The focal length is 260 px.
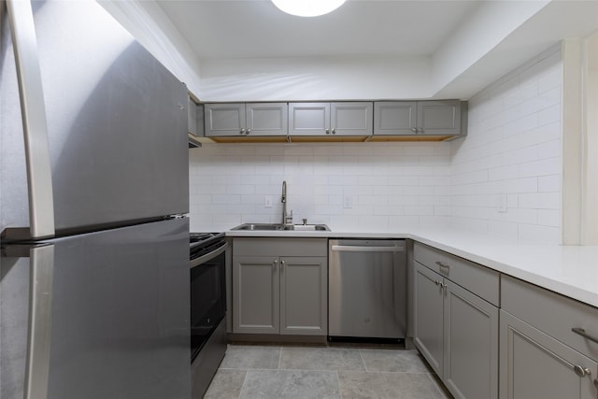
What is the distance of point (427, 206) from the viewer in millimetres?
2660

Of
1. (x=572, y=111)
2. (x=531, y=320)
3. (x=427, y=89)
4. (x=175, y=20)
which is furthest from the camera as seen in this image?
(x=427, y=89)

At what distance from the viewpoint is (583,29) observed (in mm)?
1377

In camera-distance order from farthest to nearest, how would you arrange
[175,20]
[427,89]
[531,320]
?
[427,89], [175,20], [531,320]

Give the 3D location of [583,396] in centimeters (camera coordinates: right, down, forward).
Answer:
(85, 59, 78)

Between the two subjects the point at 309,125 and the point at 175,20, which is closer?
the point at 175,20

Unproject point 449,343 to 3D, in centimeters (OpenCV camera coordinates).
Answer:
(88, 84, 152)

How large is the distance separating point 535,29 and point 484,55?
0.28 m

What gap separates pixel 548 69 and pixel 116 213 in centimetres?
228

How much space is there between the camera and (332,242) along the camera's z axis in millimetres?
2133

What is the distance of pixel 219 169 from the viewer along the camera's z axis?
8.98 feet

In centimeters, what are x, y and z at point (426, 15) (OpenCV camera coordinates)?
(90, -130, 183)

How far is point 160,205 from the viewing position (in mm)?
781

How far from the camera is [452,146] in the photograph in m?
2.61

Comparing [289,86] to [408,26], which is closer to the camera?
[408,26]

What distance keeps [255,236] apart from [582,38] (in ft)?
7.84

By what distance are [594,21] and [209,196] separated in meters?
2.96

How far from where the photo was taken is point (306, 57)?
2373 mm

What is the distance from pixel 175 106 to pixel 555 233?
6.87 feet

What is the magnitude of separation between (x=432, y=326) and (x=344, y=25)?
2.23 meters

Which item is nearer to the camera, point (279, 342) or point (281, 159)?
point (279, 342)

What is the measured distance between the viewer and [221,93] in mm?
2400

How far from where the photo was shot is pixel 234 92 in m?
2.39
